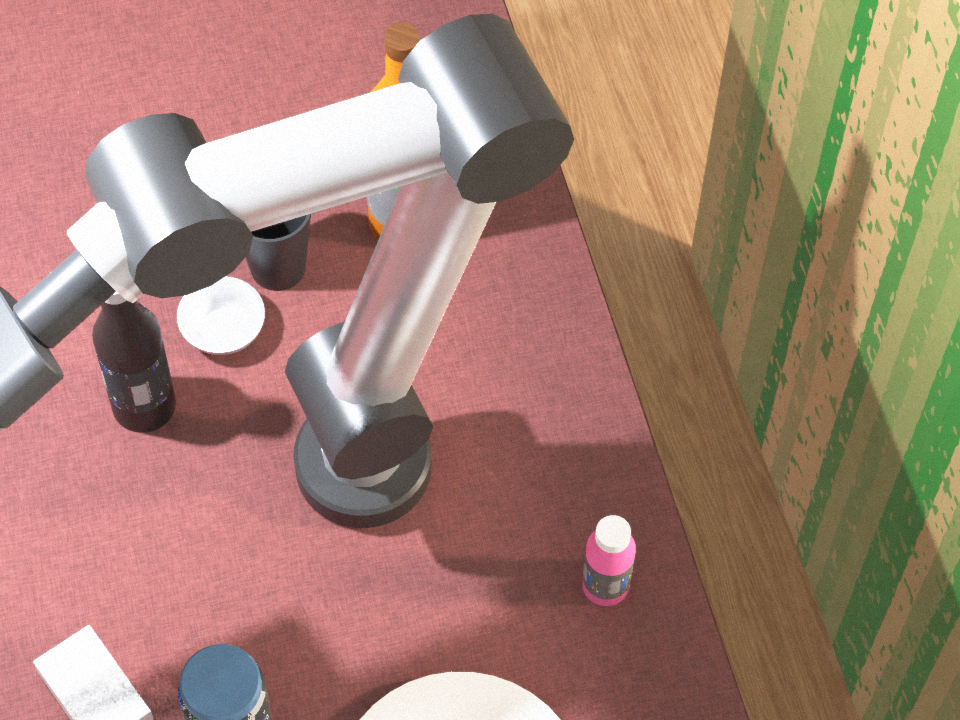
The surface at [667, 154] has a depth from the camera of 3.4 m.
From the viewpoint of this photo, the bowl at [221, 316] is 2.3 m away.
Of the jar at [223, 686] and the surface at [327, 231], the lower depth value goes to the jar at [223, 686].
